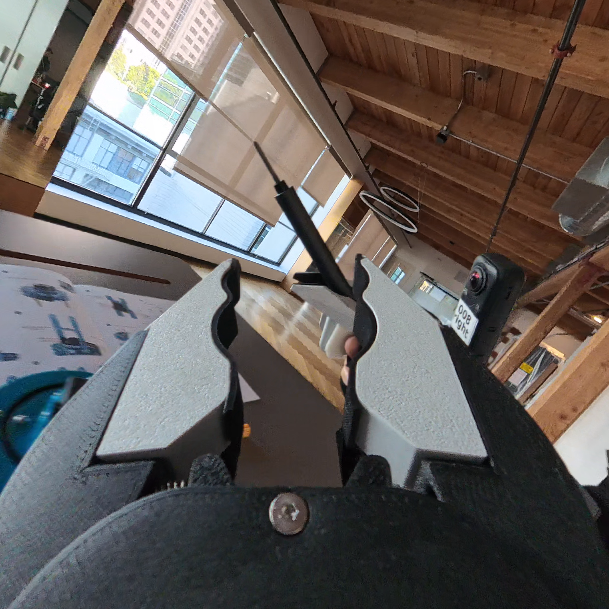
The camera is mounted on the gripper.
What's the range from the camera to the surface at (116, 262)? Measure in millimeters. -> 666 millimeters
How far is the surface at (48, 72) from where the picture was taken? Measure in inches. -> 84.4 inches
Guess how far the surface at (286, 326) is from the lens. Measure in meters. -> 4.787 meters
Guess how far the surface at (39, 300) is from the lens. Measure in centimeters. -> 40.7 centimeters
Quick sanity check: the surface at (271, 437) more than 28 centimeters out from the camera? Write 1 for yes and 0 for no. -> 1
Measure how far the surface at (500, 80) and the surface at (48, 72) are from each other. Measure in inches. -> 144.0 inches
